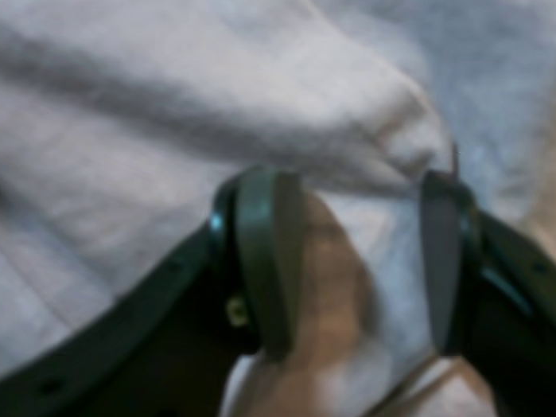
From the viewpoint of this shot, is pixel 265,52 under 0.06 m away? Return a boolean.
False
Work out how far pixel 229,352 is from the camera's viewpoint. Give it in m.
0.094 m.
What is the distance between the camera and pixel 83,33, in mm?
117 mm.
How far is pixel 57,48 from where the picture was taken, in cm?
11.8 cm.
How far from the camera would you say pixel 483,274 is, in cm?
7.5 cm.
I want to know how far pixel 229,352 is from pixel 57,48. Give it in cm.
8.3 cm.
